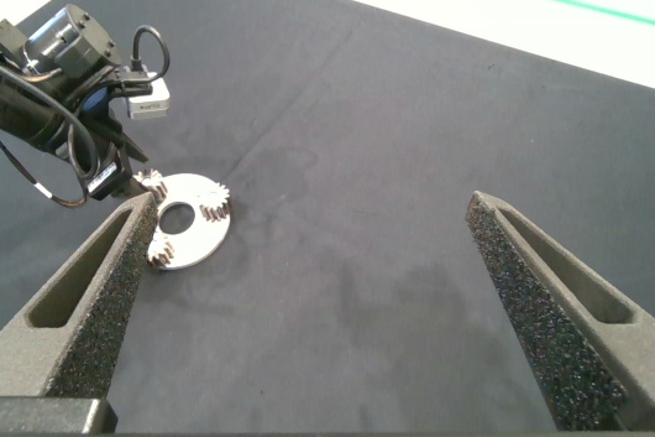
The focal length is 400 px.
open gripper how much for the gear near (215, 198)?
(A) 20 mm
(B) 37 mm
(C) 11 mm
(B)
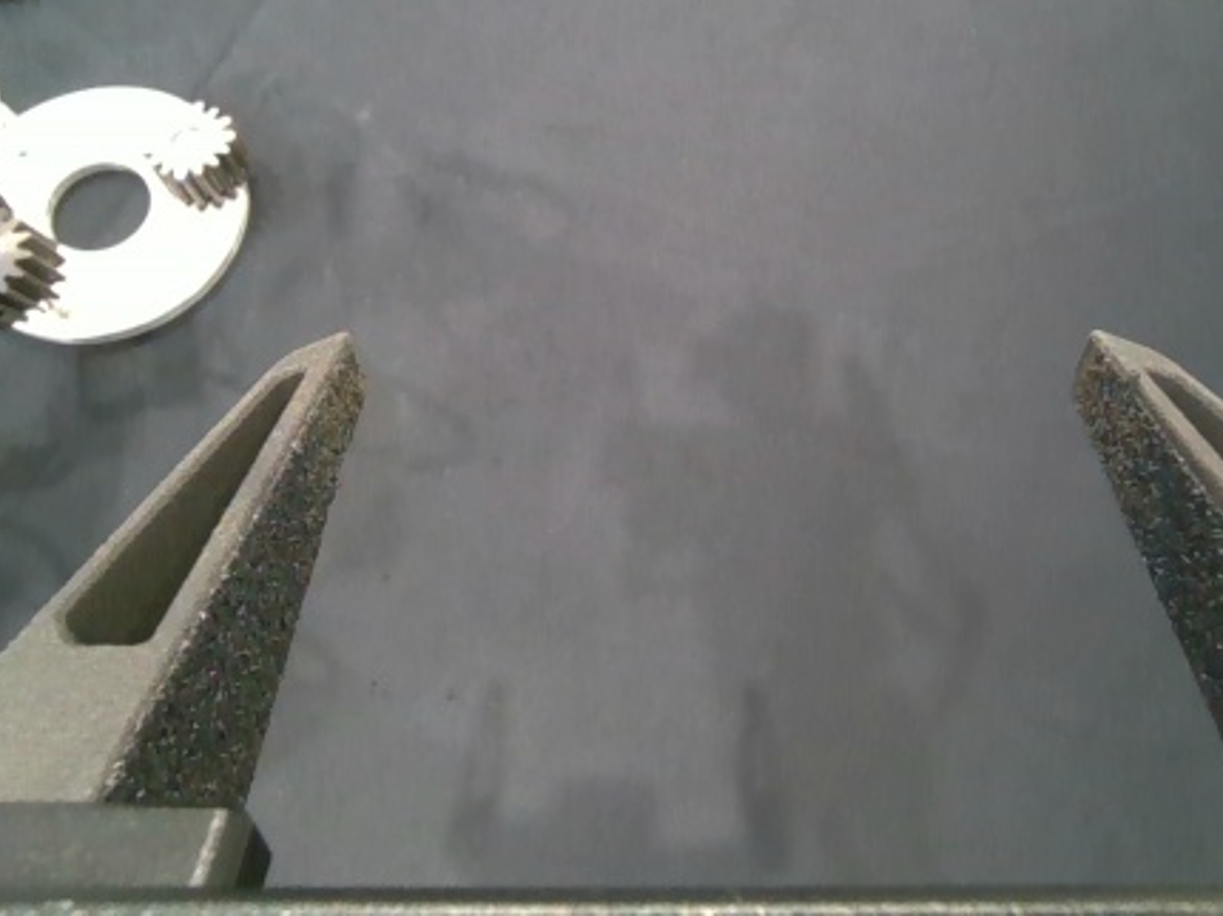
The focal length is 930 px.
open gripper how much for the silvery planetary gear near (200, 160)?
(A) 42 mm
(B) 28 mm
(A)
